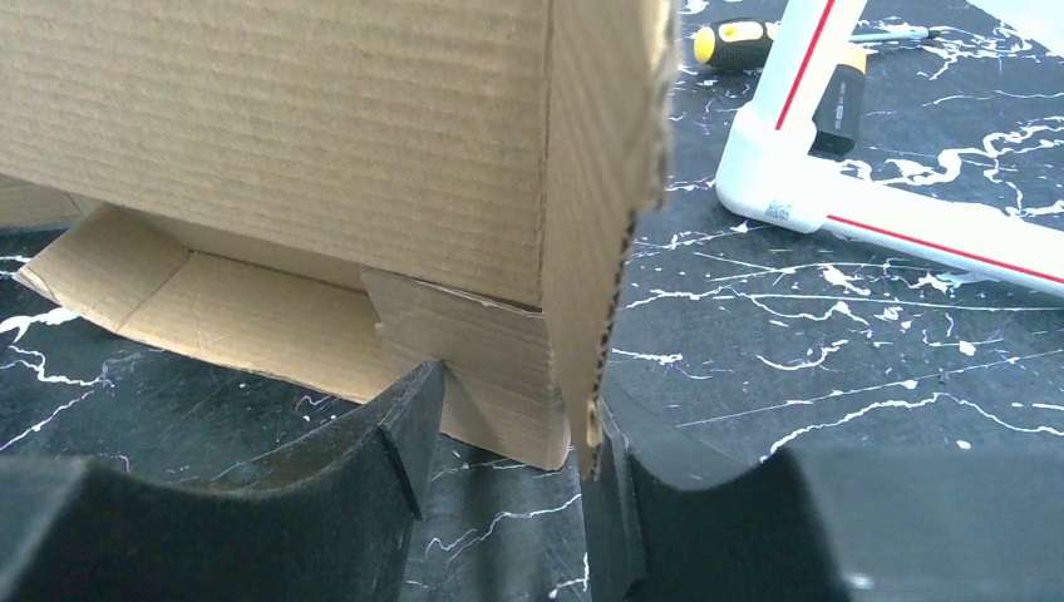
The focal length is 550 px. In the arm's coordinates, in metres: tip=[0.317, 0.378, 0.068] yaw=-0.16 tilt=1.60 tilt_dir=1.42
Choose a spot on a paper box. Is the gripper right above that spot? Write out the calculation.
Paper box: pixel (367, 163)
Going straight down, the gripper lands at: (502, 415)
Gap right in the picture ≈ -0.025 m
Gap up in the picture ≈ -0.003 m
Picture right, in the arm's axes = (cos(yaw), sin(yaw)) = (cos(-0.16), sin(-0.16)) = (0.987, -0.159)
Picture up, in the arm's axes = (-sin(yaw), cos(yaw)) = (0.159, 0.987)
Move = gap right × picture right + gap up × picture up = -0.025 × (0.987, -0.159) + (-0.003) × (0.159, 0.987) = (-0.025, 0.001) m
Target = tip + move = (0.317, 0.378) + (-0.025, 0.001) = (0.292, 0.379) m
Distance to move = √((-0.025)² + 0.001²) = 0.025 m
Lined up (within 0.02 m)? 0.025 ≥ 0.02, so no
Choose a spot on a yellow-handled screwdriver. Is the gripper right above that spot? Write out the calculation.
Yellow-handled screwdriver: pixel (733, 43)
Going straight down, the gripper lands at: (502, 415)
Gap right in the picture ≈ 0.134 m
Gap up in the picture ≈ 0.254 m
Picture right, in the arm's axes = (cos(yaw), sin(yaw)) = (cos(-0.16), sin(-0.16)) = (0.987, -0.159)
Picture up, in the arm's axes = (-sin(yaw), cos(yaw)) = (0.159, 0.987)
Move = gap right × picture right + gap up × picture up = 0.134 × (0.987, -0.159) + 0.254 × (0.159, 0.987) = (0.173, 0.229) m
Target = tip + move = (0.317, 0.378) + (0.173, 0.229) = (0.490, 0.607) m
Distance to move = √(0.173² + 0.229²) = 0.287 m
Lined up (within 0.02 m)? 0.287 ≥ 0.02, so no
